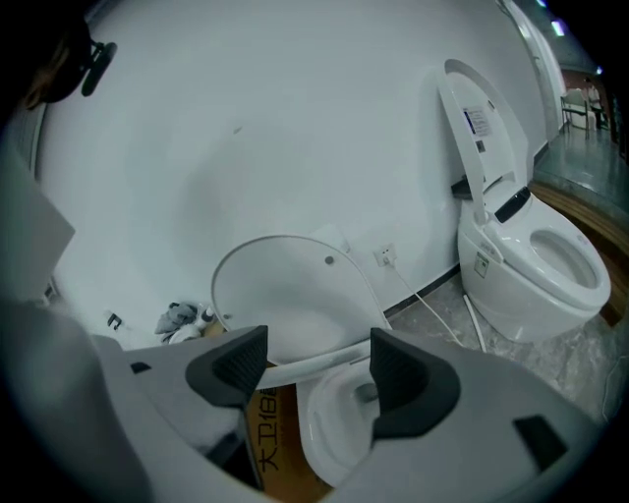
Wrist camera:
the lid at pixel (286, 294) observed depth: 279 millimetres
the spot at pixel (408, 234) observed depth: 519 millimetres
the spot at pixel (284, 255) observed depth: 246 millimetres
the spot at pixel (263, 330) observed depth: 85 millimetres
